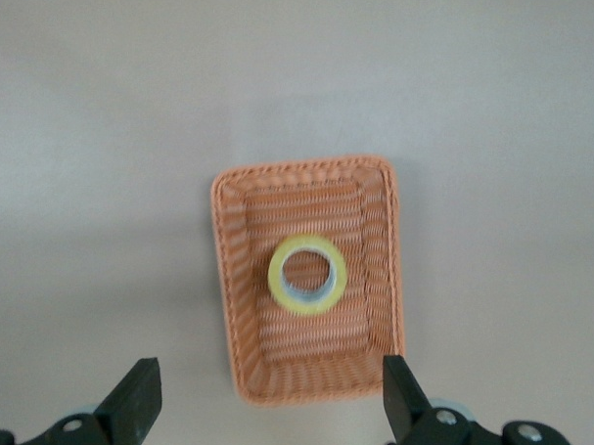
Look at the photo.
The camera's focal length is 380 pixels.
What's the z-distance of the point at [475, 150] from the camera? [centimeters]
It's 54.7 cm away.
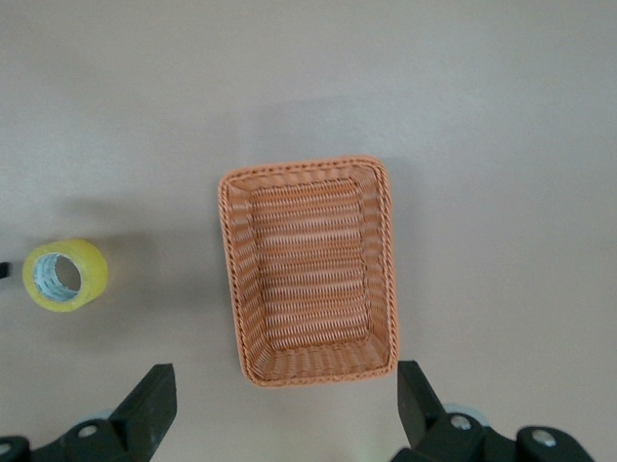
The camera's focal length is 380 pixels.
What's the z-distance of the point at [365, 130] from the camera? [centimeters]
It's 57.5 cm away.
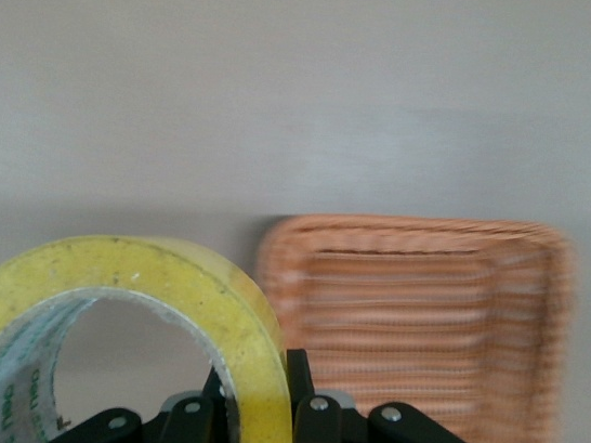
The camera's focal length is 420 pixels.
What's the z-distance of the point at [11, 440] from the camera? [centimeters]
It's 13.4 cm away.
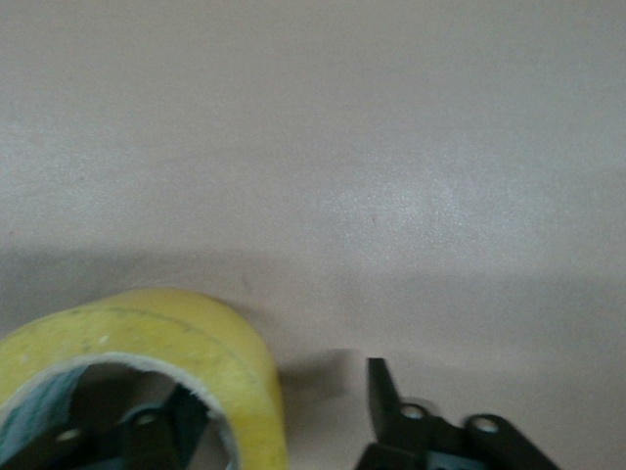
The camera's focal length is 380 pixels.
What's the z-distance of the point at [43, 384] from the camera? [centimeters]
It's 12.0 cm away.
